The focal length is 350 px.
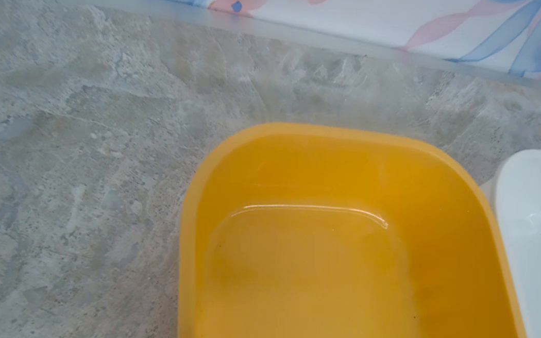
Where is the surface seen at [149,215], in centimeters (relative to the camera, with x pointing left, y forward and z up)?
(6.8, 19.5, -2.6)

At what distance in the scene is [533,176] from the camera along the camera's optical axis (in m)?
0.23

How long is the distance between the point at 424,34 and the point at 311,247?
231mm

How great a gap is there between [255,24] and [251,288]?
193mm

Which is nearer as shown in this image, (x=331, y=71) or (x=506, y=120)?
(x=331, y=71)

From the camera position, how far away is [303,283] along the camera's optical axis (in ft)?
0.65

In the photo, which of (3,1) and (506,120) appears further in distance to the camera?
(506,120)

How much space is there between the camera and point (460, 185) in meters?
0.18

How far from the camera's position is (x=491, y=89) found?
0.33 m

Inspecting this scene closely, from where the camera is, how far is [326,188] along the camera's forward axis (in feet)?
0.68

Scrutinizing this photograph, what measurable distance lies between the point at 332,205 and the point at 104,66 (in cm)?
16.1

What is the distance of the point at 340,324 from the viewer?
196 mm

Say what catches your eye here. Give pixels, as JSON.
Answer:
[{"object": "yellow tub", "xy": [190, 279]}]

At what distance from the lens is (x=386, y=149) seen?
0.18 meters

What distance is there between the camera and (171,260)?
188 millimetres

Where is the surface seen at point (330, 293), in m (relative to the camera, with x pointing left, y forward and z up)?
(-0.036, 0.201, -0.072)

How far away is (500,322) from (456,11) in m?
0.25
